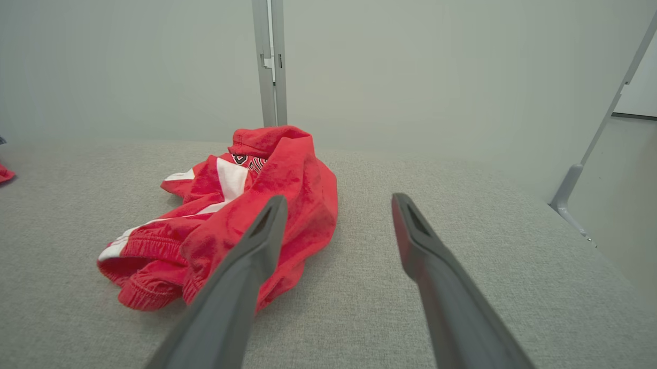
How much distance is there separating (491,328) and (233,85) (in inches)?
32.78

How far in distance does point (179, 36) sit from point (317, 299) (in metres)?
0.79

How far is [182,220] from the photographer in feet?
0.72

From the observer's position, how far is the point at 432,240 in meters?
0.08

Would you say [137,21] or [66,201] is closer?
[66,201]

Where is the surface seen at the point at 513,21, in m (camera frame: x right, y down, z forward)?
(0.470, -0.414, 0.644)

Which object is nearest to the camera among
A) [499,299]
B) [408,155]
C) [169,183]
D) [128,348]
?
[128,348]

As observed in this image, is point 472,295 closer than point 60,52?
Yes

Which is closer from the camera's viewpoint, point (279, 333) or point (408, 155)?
point (279, 333)

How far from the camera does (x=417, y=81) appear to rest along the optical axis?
73.3cm

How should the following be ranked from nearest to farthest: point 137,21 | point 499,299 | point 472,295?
point 472,295 < point 499,299 < point 137,21

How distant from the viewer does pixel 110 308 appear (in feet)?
0.68

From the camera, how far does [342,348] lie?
194mm

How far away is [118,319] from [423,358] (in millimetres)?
235

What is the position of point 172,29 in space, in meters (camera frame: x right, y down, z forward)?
(-0.418, -0.418, 0.689)

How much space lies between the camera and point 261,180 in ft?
0.69

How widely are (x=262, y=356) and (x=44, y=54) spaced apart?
1.10m

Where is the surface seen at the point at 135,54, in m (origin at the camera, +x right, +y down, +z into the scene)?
(-0.549, -0.369, 0.727)

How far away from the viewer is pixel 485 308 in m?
0.06

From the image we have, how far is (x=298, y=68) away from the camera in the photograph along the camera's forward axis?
736 millimetres

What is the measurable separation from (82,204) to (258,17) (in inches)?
23.29

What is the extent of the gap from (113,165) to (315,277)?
374mm

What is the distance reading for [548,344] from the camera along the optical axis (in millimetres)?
201
